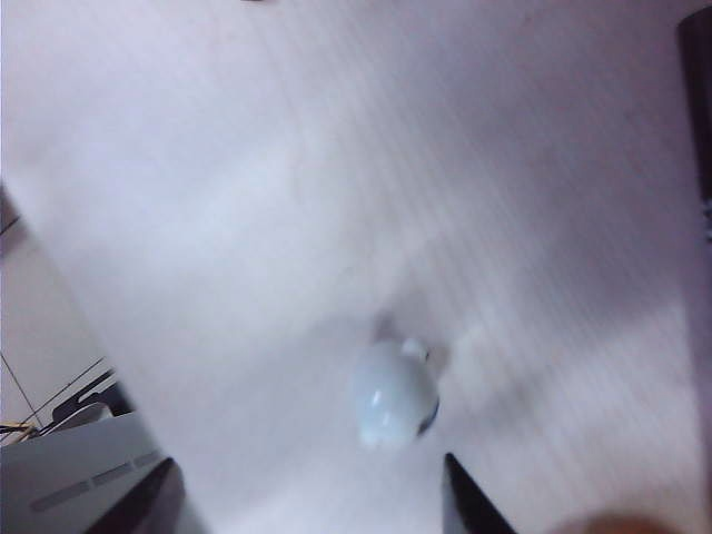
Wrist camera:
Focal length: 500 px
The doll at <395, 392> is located 24mm from the end effector's fingertips.
